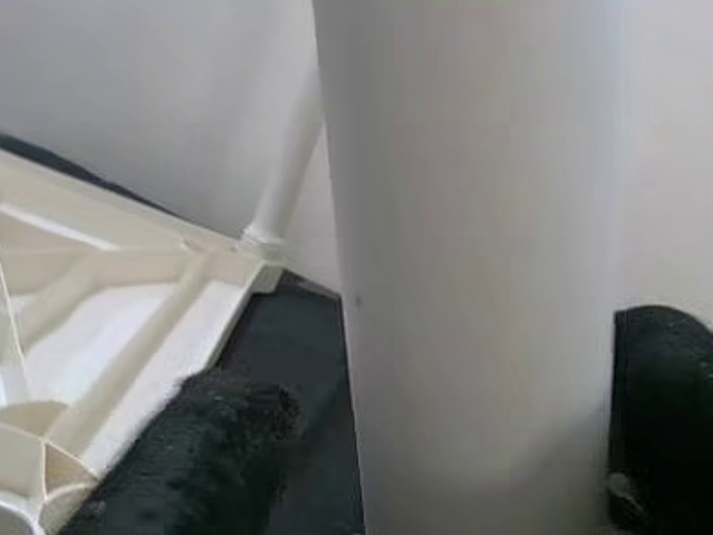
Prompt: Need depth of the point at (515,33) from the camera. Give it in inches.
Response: 2.7 in from the camera.

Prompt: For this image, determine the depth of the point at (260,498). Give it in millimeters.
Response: Somewhere near 79 mm.

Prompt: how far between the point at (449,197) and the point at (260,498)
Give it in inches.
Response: 1.5 in or so.

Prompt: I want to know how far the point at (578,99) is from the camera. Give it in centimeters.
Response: About 7.1 cm from the camera.

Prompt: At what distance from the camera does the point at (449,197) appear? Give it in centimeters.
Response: I'd say 7.2 cm.

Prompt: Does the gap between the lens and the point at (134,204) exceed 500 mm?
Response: yes

